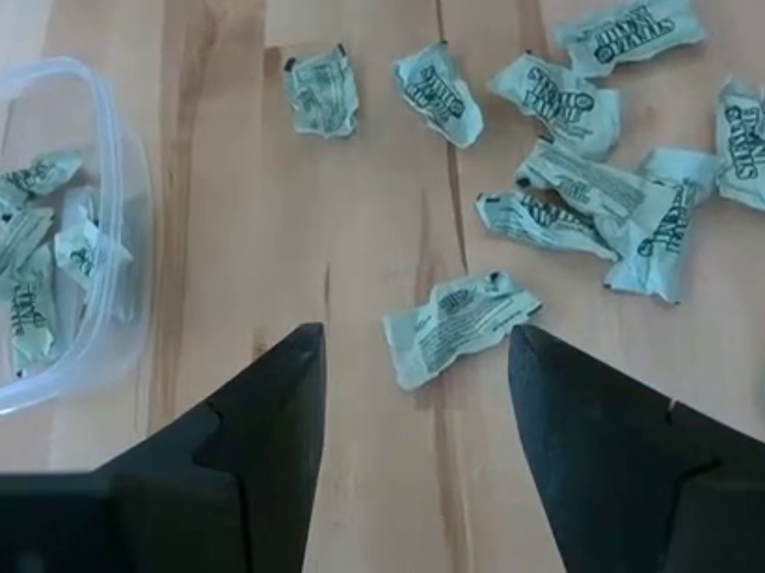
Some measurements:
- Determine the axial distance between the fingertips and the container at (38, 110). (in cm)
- approximately 22 centimeters
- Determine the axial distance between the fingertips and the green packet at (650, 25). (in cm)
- approximately 16 centimeters
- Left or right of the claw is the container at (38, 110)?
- left
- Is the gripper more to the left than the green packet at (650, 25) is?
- yep
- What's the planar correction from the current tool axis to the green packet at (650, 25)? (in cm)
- right: 11 centimeters; up: 6 centimeters
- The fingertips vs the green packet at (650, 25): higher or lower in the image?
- lower
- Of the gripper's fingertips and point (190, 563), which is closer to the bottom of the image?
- point (190, 563)
